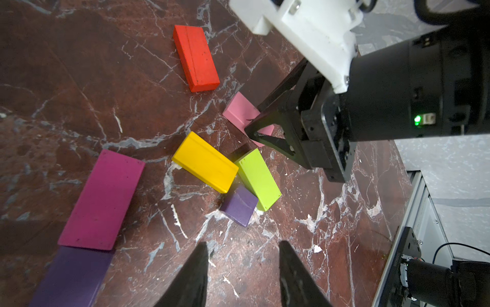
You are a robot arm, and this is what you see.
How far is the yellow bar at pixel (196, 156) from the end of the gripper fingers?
Approximately 9 centimeters
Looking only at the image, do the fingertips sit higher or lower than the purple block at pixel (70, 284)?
Higher
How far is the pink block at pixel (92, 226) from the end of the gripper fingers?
Approximately 10 centimeters
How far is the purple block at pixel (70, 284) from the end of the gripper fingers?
Approximately 11 centimeters
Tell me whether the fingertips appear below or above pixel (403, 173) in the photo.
Below
